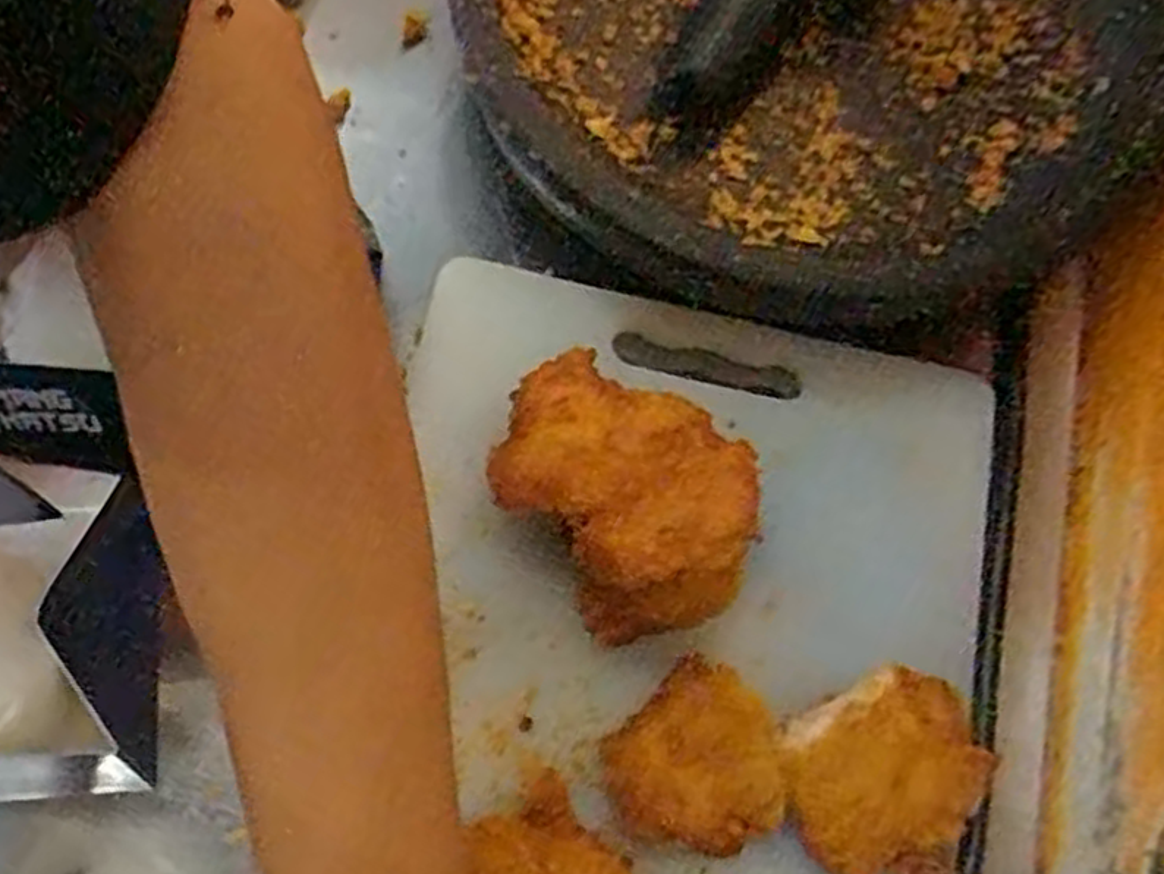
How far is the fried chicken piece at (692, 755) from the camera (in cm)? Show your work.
Opposite edges: (692, 653), (692, 852)
Real size ~ 7.0 cm
Size in the image = 852 - 653 = 199 px
Focal length ~ 990 px
Depth = focal length * real size / size in the image = 990 * 7.0 / 199 = 34.8 cm
